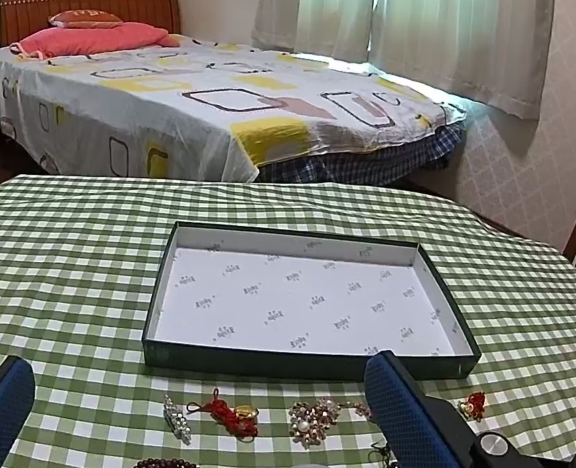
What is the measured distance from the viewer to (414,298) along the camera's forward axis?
0.504 m

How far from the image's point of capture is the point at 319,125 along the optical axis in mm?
962

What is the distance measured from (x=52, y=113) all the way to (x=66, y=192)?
2.815ft

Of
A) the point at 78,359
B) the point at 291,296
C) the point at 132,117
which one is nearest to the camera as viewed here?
the point at 78,359

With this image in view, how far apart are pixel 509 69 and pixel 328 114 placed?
107.4cm

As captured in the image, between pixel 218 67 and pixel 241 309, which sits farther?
pixel 218 67

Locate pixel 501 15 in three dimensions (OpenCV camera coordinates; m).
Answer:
(1.002, -0.942, 1.456)

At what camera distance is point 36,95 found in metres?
1.308

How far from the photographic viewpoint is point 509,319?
1.638 ft

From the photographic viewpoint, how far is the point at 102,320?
38.0 centimetres

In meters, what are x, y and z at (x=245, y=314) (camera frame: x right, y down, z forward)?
(-0.044, 0.085, 0.427)

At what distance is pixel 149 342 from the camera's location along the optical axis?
32.4 cm

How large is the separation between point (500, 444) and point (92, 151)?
124.6cm

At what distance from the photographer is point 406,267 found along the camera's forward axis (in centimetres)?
56.4

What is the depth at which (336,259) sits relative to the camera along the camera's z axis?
0.549m

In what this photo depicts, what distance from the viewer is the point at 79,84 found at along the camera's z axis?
111.7cm

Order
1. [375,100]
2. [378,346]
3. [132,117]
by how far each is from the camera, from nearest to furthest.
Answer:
[378,346] → [132,117] → [375,100]

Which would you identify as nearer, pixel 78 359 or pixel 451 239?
pixel 78 359

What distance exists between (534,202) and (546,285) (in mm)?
1371

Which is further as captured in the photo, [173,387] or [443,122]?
[443,122]

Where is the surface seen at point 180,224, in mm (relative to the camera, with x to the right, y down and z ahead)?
(-135, -12, 506)

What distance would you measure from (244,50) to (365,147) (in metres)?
1.426

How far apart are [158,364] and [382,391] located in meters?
0.282
